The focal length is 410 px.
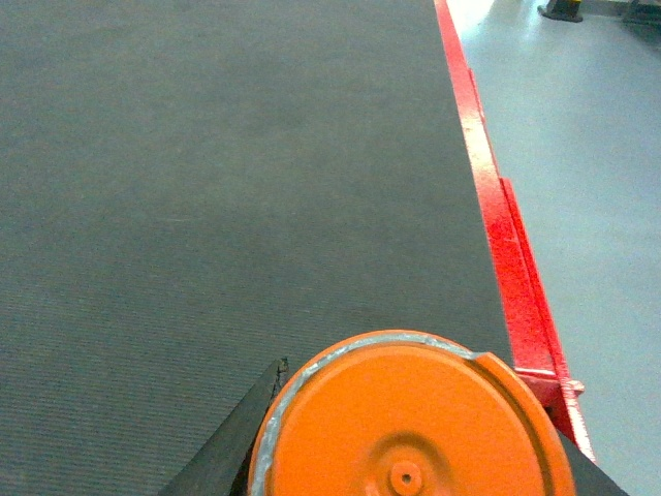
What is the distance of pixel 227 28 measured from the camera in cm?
63.8

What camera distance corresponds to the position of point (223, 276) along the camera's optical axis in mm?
302

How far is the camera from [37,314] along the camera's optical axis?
270mm

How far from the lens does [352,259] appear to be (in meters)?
0.324

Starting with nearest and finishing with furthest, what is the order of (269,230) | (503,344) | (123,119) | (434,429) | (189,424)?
(434,429), (189,424), (503,344), (269,230), (123,119)

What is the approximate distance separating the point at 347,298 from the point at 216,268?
10.0 centimetres

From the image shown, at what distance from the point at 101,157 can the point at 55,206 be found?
0.239 feet

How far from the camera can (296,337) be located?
27.3 centimetres

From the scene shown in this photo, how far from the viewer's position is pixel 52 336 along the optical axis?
260 millimetres

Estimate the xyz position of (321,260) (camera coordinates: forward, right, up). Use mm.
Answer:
(321, -12, -3)

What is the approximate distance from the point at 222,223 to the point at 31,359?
6.15 inches

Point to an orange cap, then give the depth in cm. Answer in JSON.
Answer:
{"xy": [412, 425], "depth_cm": 6.2}

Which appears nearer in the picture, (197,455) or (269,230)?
(197,455)

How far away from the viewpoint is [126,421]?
0.230 metres

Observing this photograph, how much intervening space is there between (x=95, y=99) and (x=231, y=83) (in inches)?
6.11

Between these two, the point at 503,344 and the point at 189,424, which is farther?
the point at 503,344

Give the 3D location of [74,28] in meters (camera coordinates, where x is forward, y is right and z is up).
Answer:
(0.589, -0.376, 0.328)

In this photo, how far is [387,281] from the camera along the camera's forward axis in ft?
1.024
